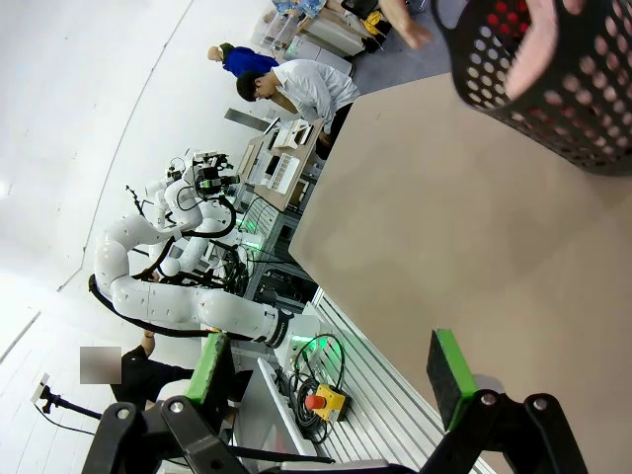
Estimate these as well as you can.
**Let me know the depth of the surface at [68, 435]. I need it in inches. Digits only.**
74.6

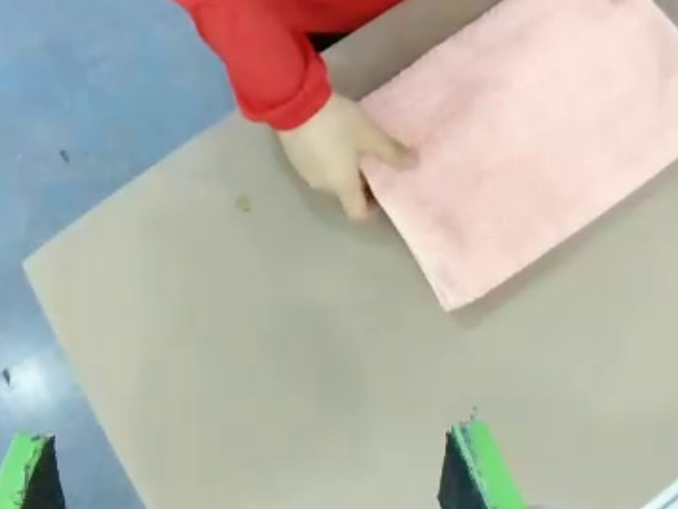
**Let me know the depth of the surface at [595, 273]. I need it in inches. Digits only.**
26.8

